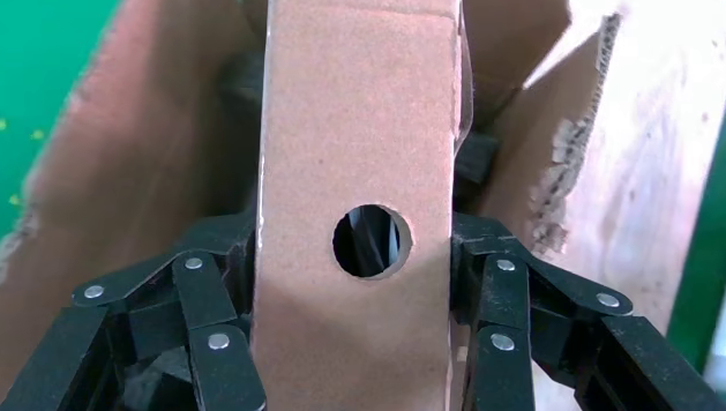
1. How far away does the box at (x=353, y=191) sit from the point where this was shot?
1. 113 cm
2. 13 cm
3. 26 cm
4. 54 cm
2.
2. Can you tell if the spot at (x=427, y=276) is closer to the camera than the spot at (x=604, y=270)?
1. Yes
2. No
1.
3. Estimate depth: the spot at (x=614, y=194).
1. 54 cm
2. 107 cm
1.
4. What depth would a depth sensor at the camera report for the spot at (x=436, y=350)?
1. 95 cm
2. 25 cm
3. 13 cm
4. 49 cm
3.
